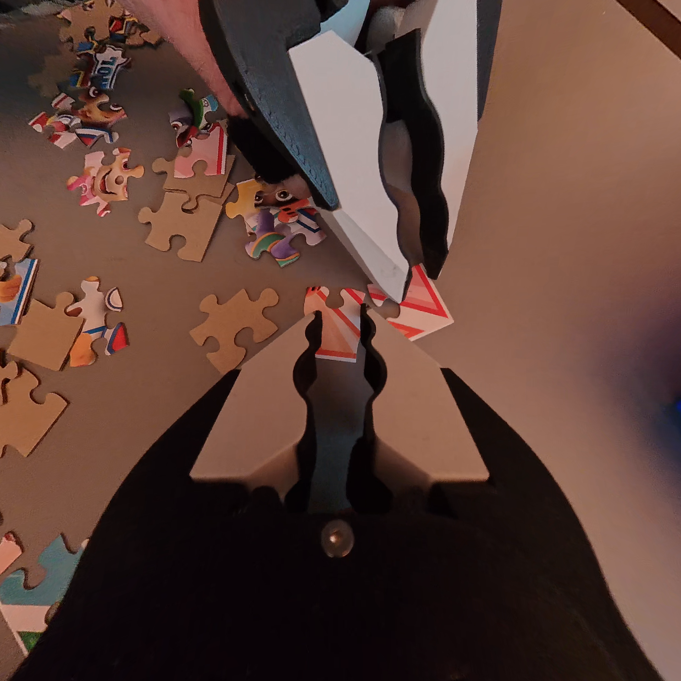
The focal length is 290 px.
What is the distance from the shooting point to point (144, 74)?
0.21m

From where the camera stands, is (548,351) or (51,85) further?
(51,85)

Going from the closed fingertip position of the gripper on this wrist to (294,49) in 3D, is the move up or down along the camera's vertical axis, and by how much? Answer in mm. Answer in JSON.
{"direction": "up", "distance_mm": 59}

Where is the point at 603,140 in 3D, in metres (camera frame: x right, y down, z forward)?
(0.153, -0.116, 0.166)

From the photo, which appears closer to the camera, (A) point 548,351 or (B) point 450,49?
(B) point 450,49

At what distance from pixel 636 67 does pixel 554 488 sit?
266mm

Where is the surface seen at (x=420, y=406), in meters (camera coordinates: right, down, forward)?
(0.023, 0.019, 0.080)

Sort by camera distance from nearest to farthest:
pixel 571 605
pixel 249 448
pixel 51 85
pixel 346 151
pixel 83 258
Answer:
1. pixel 571 605
2. pixel 249 448
3. pixel 346 151
4. pixel 83 258
5. pixel 51 85

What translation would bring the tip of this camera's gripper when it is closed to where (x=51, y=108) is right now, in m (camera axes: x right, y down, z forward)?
(-0.207, -0.151, 0.052)

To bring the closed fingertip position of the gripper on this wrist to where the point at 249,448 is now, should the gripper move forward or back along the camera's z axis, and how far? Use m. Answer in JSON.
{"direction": "back", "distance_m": 0.084}

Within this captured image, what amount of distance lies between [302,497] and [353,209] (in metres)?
0.13

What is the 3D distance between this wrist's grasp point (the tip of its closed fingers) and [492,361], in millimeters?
81

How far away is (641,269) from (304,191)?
17.5 centimetres

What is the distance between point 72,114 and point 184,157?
9.6cm

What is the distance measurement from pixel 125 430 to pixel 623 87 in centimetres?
34.9

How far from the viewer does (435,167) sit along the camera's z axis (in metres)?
0.11

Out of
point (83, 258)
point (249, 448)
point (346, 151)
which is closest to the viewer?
point (249, 448)

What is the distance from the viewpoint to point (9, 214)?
7.38 inches

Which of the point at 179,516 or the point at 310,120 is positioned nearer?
the point at 179,516

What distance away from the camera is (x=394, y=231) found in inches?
4.48

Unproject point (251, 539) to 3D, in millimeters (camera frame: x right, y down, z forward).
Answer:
(-15, 34, 49)

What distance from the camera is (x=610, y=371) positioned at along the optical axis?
0.14m

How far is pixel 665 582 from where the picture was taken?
0.389 ft

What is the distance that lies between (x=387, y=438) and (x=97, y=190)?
23.9 centimetres

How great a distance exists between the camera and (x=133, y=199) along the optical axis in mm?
183

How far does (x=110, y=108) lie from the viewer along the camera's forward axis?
0.20 meters

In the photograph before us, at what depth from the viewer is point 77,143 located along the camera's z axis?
0.643 ft
